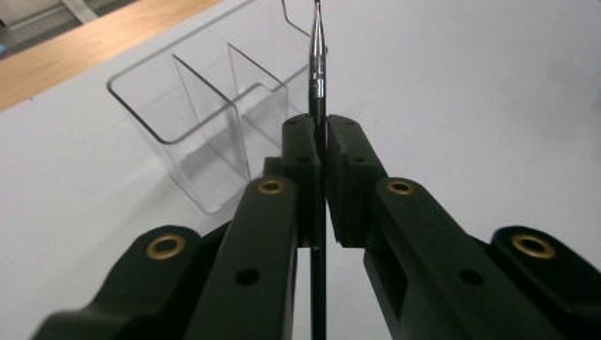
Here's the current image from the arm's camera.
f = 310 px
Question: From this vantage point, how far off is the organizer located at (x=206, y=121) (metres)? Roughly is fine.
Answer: Roughly 0.16 m.

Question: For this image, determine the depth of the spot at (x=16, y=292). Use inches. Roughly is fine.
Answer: 8 in.

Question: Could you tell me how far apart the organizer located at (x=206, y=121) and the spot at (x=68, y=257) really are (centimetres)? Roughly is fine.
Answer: Approximately 16 cm.

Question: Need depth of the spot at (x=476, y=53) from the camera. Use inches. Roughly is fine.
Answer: Approximately 14 in.

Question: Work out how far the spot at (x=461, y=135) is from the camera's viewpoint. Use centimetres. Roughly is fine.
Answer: Roughly 29 cm from the viewpoint.

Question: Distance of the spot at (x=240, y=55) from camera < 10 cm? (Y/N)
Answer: N

